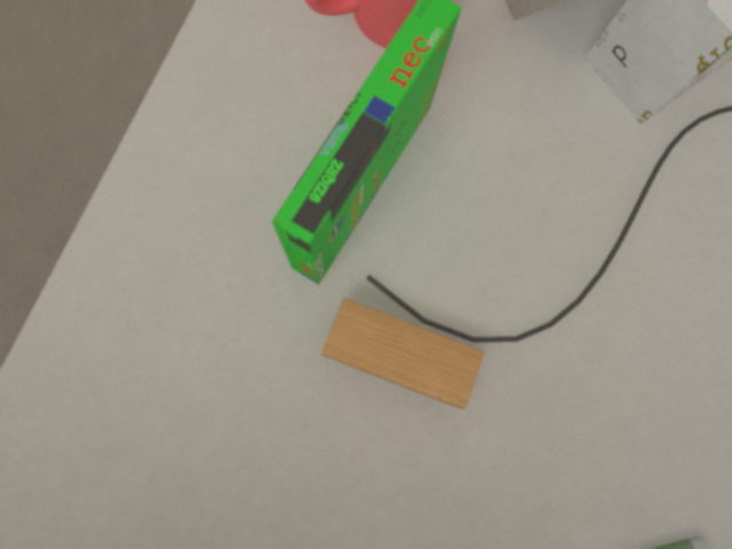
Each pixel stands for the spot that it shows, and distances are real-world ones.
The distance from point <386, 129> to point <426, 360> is 13.7 cm.
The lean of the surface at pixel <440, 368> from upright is 90°.
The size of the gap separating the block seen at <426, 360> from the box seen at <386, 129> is 1.9 cm.
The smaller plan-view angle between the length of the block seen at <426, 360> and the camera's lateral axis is 21°.
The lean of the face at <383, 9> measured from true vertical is 0°.
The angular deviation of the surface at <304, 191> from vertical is 90°.
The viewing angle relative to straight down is 11°.
